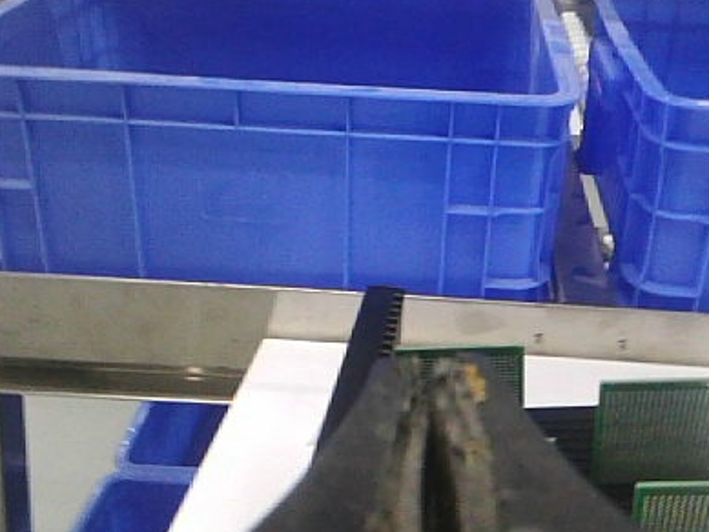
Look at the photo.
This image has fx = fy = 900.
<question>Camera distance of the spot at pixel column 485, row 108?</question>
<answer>53.2 centimeters</answer>
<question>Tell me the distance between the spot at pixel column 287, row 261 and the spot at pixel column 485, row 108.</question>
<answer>16.9 centimeters</answer>
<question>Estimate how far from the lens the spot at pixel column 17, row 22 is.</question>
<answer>68.0 centimeters</answer>
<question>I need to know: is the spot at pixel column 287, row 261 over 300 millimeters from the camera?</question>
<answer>Yes</answer>
